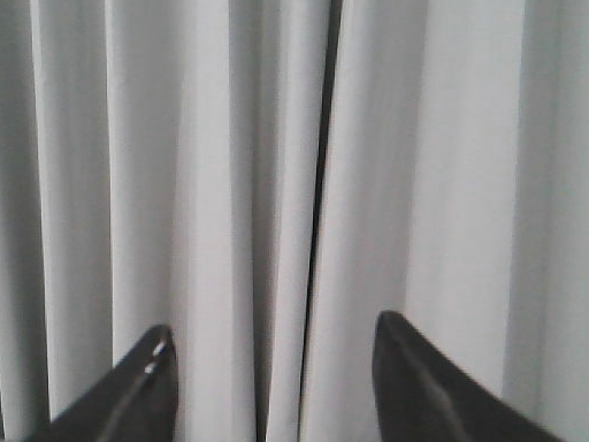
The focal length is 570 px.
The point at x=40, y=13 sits 64.0 cm from the camera.
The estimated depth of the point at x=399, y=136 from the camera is 67.5 cm.
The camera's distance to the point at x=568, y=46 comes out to 64.2 cm.
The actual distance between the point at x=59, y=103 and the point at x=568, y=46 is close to 59.2 cm.
